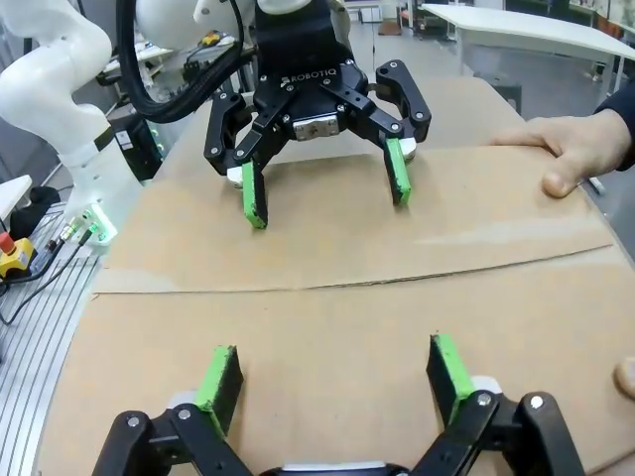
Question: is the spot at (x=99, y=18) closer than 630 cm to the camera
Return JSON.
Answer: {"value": true}

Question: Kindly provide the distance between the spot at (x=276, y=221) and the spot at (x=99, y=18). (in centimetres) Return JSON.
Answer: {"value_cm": 441.4}

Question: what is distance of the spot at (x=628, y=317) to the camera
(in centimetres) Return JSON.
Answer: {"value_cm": 13.3}

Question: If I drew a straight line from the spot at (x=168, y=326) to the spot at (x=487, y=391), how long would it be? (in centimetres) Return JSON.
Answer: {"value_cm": 14.8}

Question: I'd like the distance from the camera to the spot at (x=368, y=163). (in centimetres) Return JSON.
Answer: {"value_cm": 26.1}

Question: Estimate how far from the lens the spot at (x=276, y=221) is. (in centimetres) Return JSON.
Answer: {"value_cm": 22.2}

